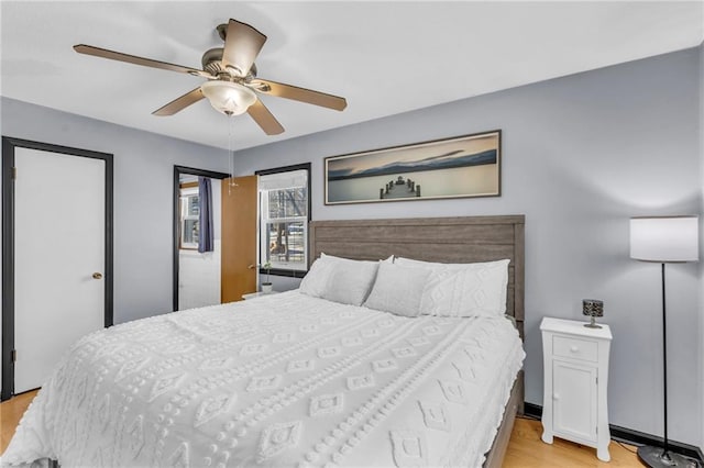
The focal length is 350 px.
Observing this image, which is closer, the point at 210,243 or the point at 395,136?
the point at 395,136

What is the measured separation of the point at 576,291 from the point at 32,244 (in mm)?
4437

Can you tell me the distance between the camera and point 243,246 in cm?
441

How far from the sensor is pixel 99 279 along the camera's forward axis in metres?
3.45

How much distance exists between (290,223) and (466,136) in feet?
7.70

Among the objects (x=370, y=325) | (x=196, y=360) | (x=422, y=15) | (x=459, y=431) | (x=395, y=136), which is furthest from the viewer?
(x=395, y=136)

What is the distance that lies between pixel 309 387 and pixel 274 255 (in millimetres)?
3380

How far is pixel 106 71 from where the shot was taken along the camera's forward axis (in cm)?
244

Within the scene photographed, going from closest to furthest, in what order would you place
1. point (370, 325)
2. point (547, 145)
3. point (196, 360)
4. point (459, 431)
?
1. point (459, 431)
2. point (196, 360)
3. point (370, 325)
4. point (547, 145)

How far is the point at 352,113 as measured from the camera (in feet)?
10.9

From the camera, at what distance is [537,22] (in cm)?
188

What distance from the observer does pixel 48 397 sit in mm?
1840

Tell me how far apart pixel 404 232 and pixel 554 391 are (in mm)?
1637

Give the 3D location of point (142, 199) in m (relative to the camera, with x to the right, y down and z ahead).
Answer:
(-2.26, -0.37, 3.76)

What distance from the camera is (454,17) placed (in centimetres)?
183

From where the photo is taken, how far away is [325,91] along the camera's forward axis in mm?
2748

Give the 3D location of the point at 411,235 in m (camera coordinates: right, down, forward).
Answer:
(0.54, 0.01, 3.16)

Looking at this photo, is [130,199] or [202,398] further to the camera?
[130,199]

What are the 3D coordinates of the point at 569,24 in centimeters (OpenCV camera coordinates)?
(119, -115, 191)

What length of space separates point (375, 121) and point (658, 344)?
110 inches

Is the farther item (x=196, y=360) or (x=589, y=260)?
(x=589, y=260)

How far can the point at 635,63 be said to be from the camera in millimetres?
2301

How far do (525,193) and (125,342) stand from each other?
2.79 metres
